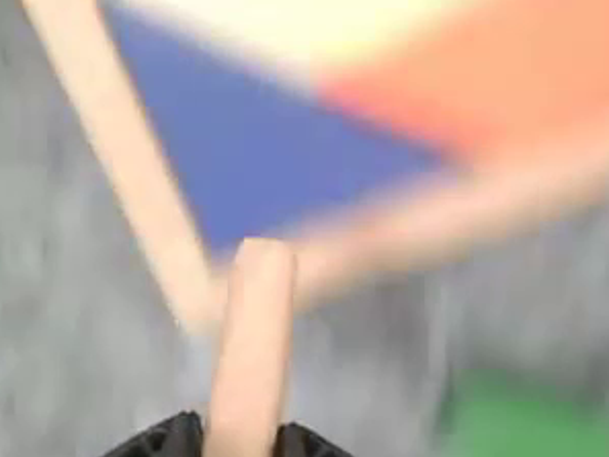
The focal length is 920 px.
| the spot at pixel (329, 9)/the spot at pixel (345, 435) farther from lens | spot at pixel (345, 435) |
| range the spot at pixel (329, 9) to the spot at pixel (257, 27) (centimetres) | 1.2 |
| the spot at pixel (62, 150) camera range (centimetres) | 16.6 |
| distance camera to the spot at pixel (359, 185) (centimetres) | 16.0 |
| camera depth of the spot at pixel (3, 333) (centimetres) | 17.7 |
